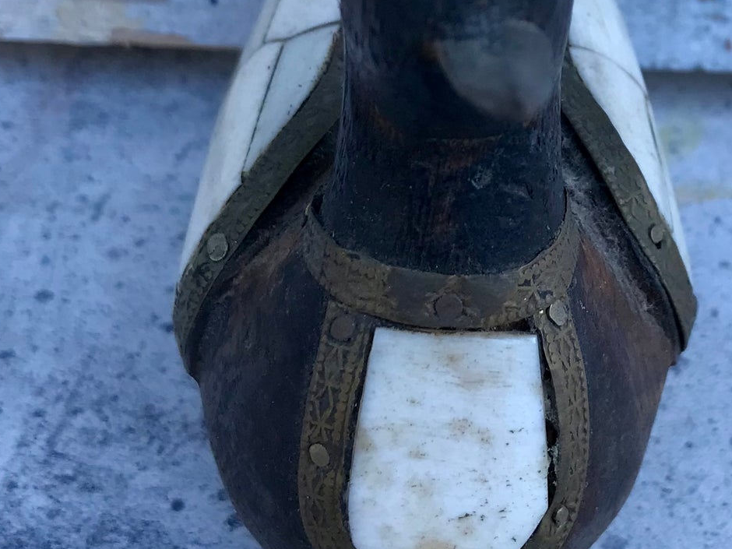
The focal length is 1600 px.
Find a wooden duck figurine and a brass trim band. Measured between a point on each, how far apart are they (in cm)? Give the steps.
Wooden duck figurine: pixel (434, 236), depth ≈ 17.6 cm
Brass trim band: pixel (441, 289), depth ≈ 17.9 cm
Offset in the image plane ≈ 0.6 cm
Depth offset = 17.9 - 17.6 = 0.3 cm
Straight-line distance = sqrt(offset in the image plane^2 + depth offset^2) = sqrt(0.6^2 + 0.3^2) = 0.7 cm
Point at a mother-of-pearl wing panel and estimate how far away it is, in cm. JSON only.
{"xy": [275, 67], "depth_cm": 22.8}
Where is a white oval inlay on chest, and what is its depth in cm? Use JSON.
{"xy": [447, 453], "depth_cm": 18.4}
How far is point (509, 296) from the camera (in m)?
0.181
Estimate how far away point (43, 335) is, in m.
0.264
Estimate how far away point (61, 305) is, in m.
0.269
